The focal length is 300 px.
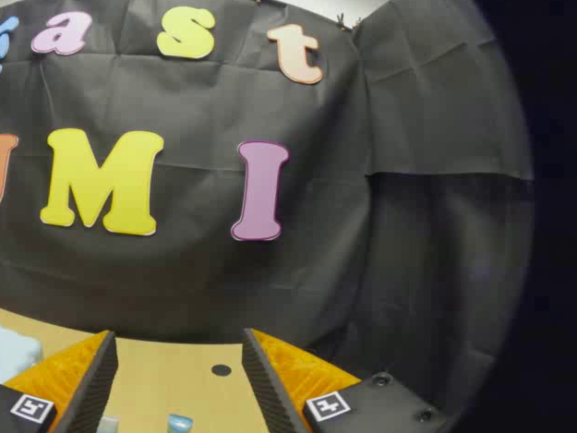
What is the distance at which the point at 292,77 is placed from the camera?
913 millimetres

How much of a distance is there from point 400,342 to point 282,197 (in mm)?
730

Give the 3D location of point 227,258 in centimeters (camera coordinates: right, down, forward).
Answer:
(-17.3, 13.7, 82.3)

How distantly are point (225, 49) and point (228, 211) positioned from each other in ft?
2.050

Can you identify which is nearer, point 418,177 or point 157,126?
point 157,126

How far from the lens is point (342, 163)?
40.13 inches

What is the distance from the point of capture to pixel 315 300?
98.0 cm

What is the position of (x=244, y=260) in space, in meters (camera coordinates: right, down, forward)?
(-0.128, 0.150, 0.855)

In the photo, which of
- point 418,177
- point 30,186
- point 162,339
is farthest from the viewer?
point 418,177

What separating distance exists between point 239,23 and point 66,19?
0.660m

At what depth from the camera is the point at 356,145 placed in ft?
3.433

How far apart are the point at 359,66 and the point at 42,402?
4.437 ft

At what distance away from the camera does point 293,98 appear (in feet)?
2.952

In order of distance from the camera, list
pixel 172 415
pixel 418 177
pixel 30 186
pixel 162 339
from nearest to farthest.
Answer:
pixel 172 415, pixel 30 186, pixel 162 339, pixel 418 177

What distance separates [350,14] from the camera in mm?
1130

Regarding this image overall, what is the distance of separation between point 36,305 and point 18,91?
85.1 cm

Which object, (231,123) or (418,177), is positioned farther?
(418,177)

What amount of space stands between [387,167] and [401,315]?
0.583m

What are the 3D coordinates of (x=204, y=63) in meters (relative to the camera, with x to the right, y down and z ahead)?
(-0.229, -0.562, 0.790)

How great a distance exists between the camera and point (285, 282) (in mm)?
935

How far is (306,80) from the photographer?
93.6cm

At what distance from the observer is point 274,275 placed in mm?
913

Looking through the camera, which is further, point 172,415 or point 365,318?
point 365,318
